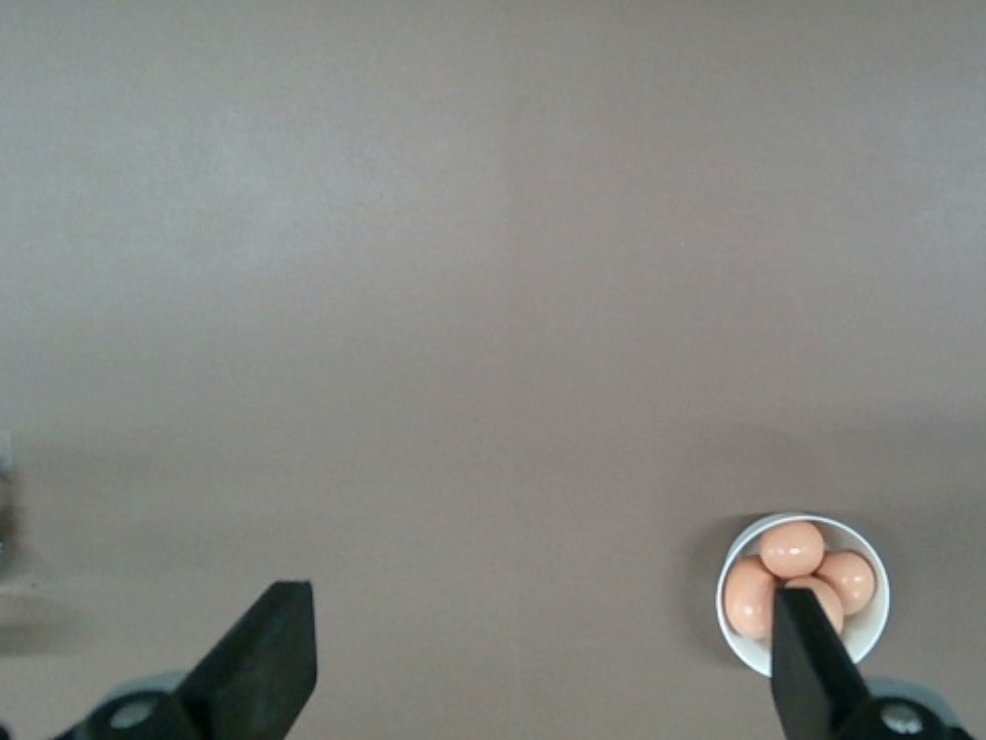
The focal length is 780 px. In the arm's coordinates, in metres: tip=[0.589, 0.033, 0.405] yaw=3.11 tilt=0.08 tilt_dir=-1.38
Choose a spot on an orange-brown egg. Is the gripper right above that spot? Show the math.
Orange-brown egg: at (751, 587)
Going straight down, the gripper lands at: (591, 380)
Error right in the image ~ 0.107 m
Error up in the image ~ -0.139 m
Image right, in the arm's axes = (cos(yaw), sin(yaw)) = (cos(3.11), sin(3.11)) = (-1.000, 0.032)
Image up, in the arm's axes = (-sin(yaw), cos(yaw)) = (-0.032, -1.000)
Move = error right * image right + error up * image up = 0.107 * (-1.000, 0.032) + (-0.139) * (-0.032, -1.000) = (-0.103, 0.142) m
Goal = tip + move = (0.589, 0.033) + (-0.103, 0.142) = (0.486, 0.175) m
Length of the move = sqrt((-0.103)**2 + 0.142**2) = 0.175 m
Lined up (within 0.02 m)? 0.175 >= 0.02, so no
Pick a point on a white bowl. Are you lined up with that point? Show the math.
White bowl: at (864, 628)
Going straight down, the gripper lands at: (591, 380)
Error right in the image ~ 0.183 m
Error up in the image ~ -0.167 m
Image right, in the arm's axes = (cos(yaw), sin(yaw)) = (cos(3.11), sin(3.11)) = (-1.000, 0.032)
Image up, in the arm's axes = (-sin(yaw), cos(yaw)) = (-0.032, -1.000)
Move = error right * image right + error up * image up = 0.183 * (-1.000, 0.032) + (-0.167) * (-0.032, -1.000) = (-0.178, 0.173) m
Goal = tip + move = (0.589, 0.033) + (-0.178, 0.173) = (0.411, 0.206) m
Length of the move = sqrt((-0.178)**2 + 0.173**2) = 0.248 m
Lined up (within 0.02 m)? 0.248 >= 0.02, so no
